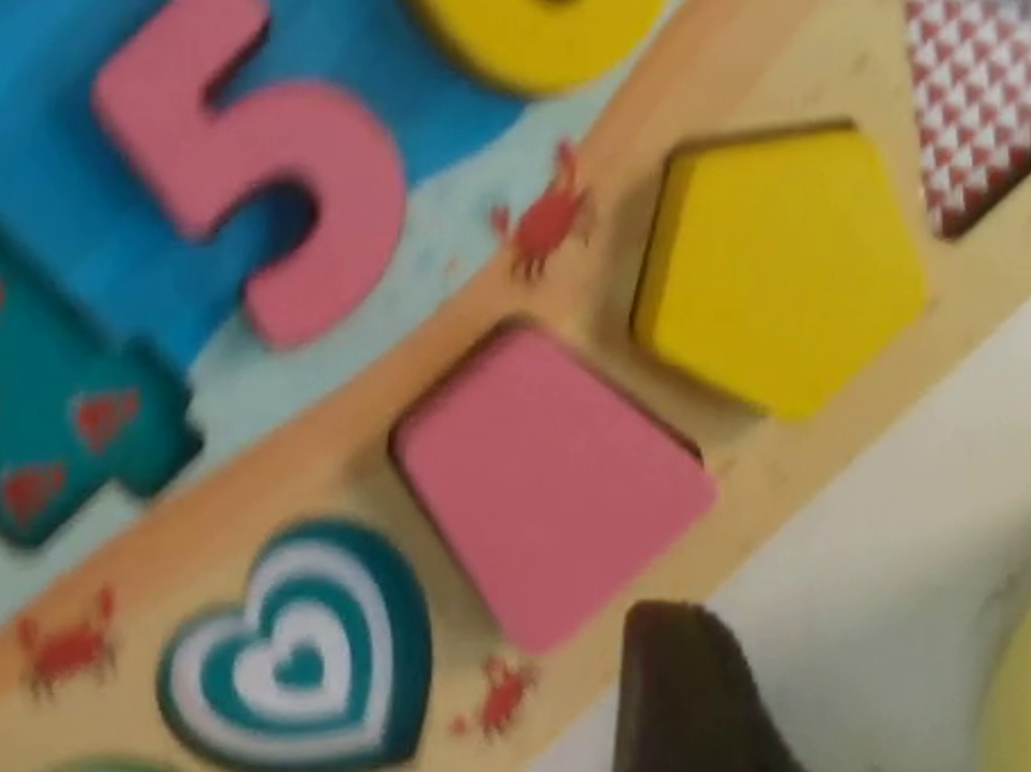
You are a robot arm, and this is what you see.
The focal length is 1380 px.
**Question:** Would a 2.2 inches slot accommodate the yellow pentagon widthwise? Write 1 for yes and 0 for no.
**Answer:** 1

